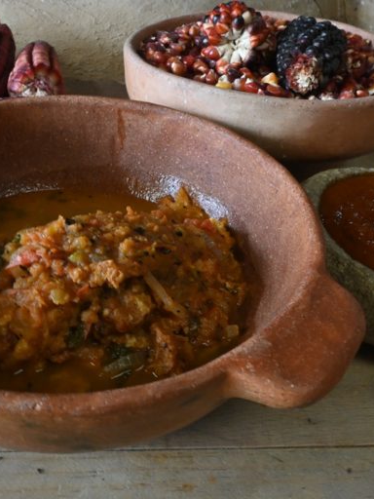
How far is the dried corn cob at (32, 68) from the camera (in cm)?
47.5
